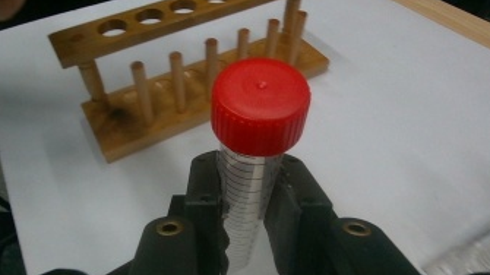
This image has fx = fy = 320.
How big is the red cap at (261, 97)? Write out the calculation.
True span ≈ 2.1 cm
Edges: (261, 59), (261, 155)
Span in pixels = 155 - 59 = 96 px
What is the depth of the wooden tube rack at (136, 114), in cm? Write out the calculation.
True span ≈ 21.3 cm
Edges: (89, 94), (299, 5)
Span in pixels = √((299 - 89)² + (94 - 5)²) = 228 px
Distance from the camera = focal length × true span / span in pixels = 320 × 21.3 / 228 = 29.9 cm
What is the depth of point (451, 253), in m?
0.213
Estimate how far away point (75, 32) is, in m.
0.231
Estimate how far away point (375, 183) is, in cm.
25.1
